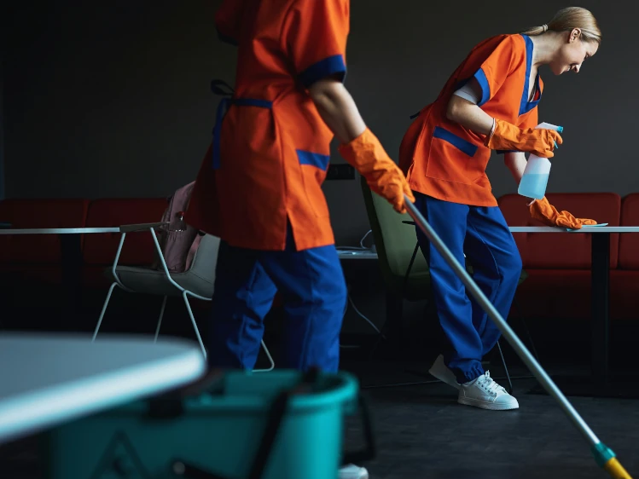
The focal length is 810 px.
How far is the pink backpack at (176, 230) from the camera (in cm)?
315.8
